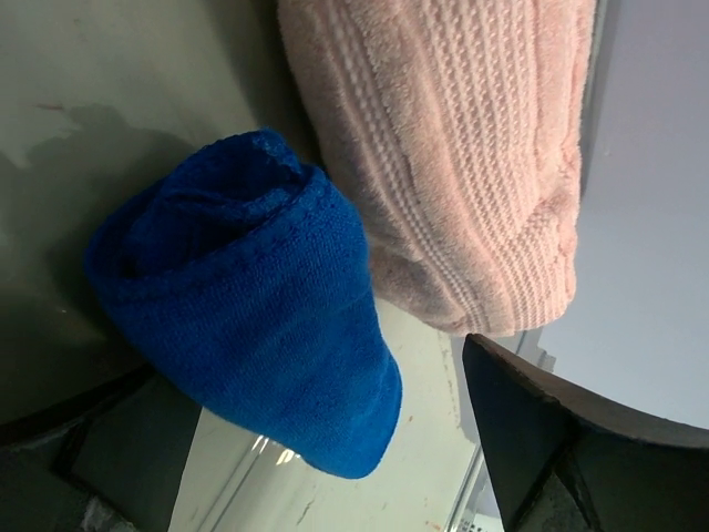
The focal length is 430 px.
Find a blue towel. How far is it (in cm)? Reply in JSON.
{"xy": [229, 272], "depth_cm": 8.7}
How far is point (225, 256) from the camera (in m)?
0.086
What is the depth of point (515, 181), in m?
0.146
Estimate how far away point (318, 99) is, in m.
0.132
